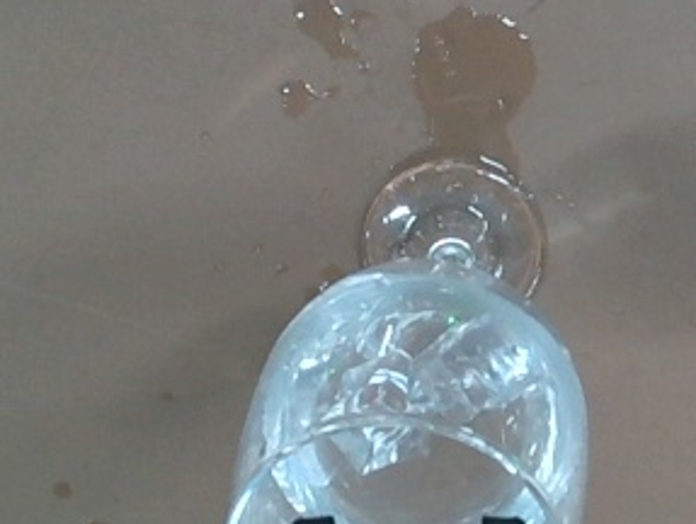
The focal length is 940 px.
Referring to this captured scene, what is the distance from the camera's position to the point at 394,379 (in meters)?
0.187

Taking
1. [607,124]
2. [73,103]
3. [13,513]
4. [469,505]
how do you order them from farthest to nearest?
1. [13,513]
2. [73,103]
3. [607,124]
4. [469,505]

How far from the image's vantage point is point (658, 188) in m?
0.337

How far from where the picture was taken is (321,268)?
37.1cm

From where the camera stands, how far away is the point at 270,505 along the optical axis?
0.575ft

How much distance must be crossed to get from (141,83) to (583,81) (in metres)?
0.163

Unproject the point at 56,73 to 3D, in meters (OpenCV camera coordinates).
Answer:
(-0.108, -0.071, 0.365)

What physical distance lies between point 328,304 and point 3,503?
0.297 meters

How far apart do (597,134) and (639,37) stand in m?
0.038

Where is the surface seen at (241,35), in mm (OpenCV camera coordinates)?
(-38, -83, 347)

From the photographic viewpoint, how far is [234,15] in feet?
1.133

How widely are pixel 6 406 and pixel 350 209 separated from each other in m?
0.174

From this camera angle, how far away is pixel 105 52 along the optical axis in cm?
35.8

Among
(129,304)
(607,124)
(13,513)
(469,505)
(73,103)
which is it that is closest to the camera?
(469,505)

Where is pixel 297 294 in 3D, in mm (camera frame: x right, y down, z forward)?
(-19, 13, 376)

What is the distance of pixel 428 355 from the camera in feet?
0.641

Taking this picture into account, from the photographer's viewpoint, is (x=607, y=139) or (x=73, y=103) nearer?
(x=607, y=139)

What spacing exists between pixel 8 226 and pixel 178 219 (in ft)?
0.227

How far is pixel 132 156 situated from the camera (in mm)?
370

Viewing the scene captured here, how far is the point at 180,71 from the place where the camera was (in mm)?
356

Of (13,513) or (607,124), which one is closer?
(607,124)

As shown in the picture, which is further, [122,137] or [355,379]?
[122,137]
